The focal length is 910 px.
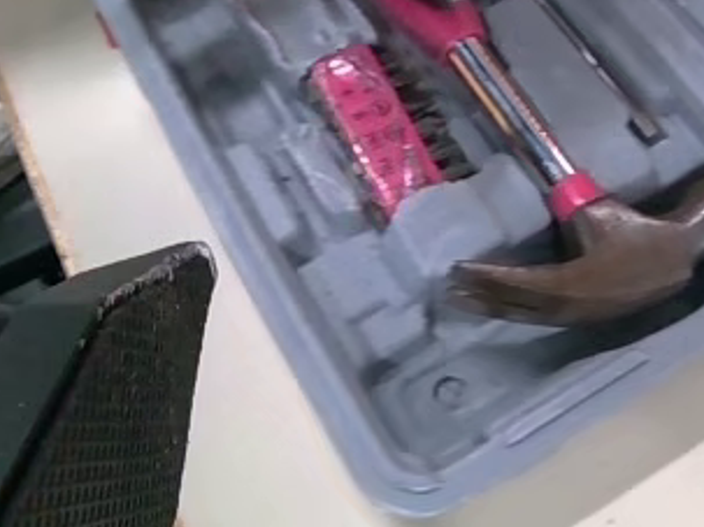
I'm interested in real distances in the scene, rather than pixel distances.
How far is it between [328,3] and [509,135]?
6.4 cm

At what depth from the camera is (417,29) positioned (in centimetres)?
23.1

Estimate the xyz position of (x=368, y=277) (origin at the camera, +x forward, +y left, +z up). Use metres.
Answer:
(0.213, -0.004, -0.003)

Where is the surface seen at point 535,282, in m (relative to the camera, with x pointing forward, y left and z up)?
(0.194, -0.039, -0.004)

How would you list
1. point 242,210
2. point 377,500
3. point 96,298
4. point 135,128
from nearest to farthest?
point 96,298
point 377,500
point 242,210
point 135,128

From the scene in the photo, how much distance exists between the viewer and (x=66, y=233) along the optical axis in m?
0.247

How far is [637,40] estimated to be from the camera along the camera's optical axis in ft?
0.727

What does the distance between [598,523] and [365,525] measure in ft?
0.163

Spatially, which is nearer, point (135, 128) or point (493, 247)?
point (493, 247)

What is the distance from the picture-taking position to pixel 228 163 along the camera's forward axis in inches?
9.02

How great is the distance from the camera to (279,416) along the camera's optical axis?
0.216 m

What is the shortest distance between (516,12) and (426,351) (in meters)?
0.094

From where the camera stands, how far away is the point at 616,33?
226 mm

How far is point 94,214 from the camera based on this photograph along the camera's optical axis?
0.810 ft

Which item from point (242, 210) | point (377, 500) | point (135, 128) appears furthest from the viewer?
point (135, 128)

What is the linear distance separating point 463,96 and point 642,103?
45 millimetres

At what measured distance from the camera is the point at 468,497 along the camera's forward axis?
182 millimetres

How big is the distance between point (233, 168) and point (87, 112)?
0.191ft

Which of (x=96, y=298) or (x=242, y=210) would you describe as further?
(x=242, y=210)

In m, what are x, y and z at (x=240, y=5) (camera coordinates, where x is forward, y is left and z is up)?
(0.246, 0.030, 0.070)

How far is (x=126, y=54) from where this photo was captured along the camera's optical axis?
24.3 cm

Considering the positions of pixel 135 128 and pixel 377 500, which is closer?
pixel 377 500

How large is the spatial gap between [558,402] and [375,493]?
0.041m
